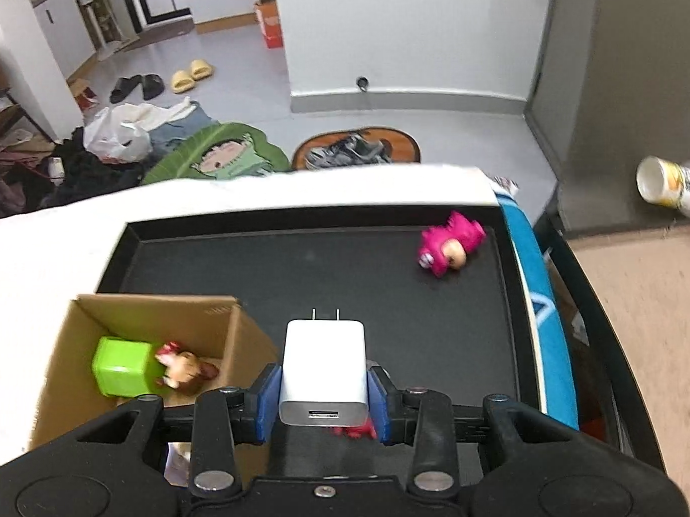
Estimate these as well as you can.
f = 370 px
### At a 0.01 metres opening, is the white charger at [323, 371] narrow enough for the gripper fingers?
Nope

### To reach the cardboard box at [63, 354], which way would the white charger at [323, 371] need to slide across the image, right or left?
Left

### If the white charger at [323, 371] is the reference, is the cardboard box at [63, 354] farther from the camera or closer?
Farther

